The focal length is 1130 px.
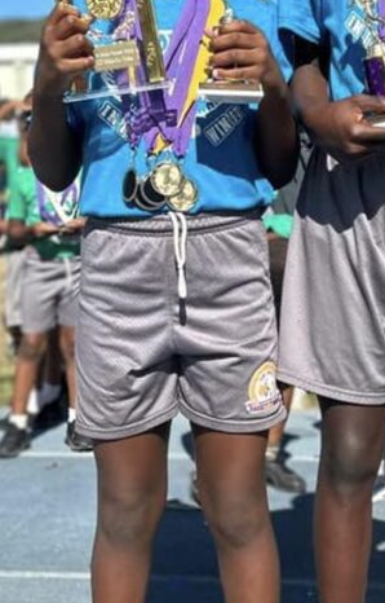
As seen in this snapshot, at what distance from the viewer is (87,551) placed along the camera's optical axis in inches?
164

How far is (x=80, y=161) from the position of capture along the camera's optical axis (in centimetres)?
249

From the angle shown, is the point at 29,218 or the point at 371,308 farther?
the point at 29,218

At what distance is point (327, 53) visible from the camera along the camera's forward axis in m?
2.39

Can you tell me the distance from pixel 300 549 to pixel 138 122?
7.05 feet

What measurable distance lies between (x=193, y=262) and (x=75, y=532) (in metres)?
2.30

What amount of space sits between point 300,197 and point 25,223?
12.0 ft

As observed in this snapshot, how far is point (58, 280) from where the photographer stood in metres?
5.87

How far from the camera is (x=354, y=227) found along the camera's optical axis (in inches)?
92.4

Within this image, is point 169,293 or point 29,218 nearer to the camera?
point 169,293

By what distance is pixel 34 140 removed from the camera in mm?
2387

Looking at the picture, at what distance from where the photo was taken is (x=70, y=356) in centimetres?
588

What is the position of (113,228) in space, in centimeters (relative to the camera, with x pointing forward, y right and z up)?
(239, -17, 15)

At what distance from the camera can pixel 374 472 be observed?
8.02 ft

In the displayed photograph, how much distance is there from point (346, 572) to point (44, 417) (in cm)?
420

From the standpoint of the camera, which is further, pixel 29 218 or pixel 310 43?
pixel 29 218

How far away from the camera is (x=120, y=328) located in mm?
2390

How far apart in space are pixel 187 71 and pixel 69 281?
359 centimetres

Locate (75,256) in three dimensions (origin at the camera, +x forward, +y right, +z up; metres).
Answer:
(5.90, -0.61, 0.23)

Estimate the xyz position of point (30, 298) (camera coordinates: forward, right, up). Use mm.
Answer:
(5909, -838, 20)

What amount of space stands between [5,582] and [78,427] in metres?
1.61
